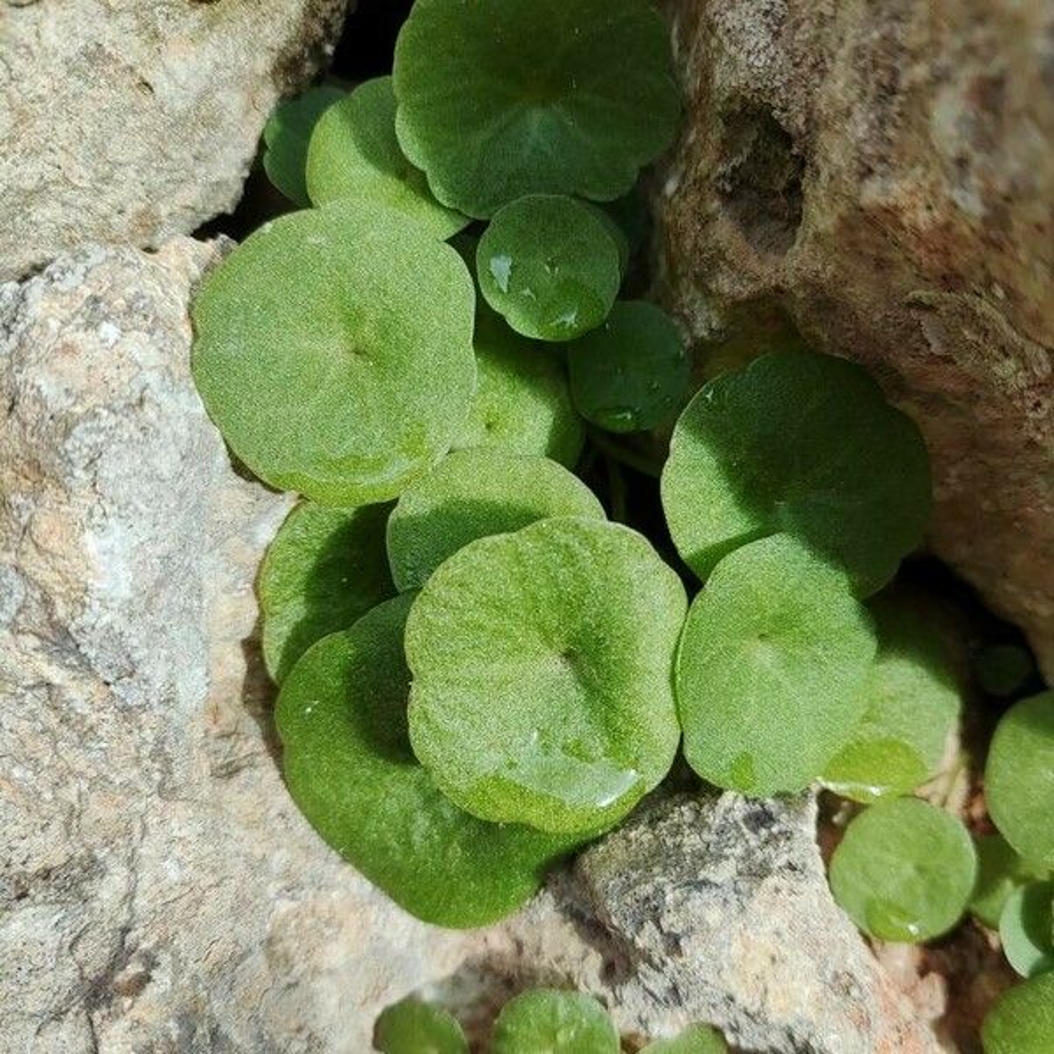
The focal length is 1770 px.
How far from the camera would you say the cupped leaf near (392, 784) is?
Roughly 9.4 in
